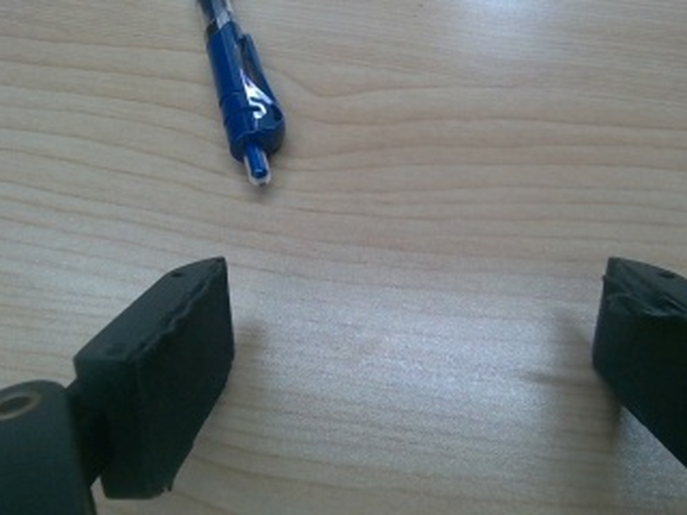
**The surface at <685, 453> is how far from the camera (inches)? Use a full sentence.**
The camera sees the surface at <685, 453> at a depth of 2.6 in.

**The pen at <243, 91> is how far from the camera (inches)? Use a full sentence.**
The camera sees the pen at <243, 91> at a depth of 5.2 in.

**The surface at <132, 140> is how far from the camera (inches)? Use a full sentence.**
The camera sees the surface at <132, 140> at a depth of 5.4 in.

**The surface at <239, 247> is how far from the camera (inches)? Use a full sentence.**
The camera sees the surface at <239, 247> at a depth of 4.7 in.

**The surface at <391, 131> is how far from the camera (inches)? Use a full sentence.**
The camera sees the surface at <391, 131> at a depth of 5.3 in.

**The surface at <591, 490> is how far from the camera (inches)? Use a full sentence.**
The camera sees the surface at <591, 490> at a depth of 3.5 in.

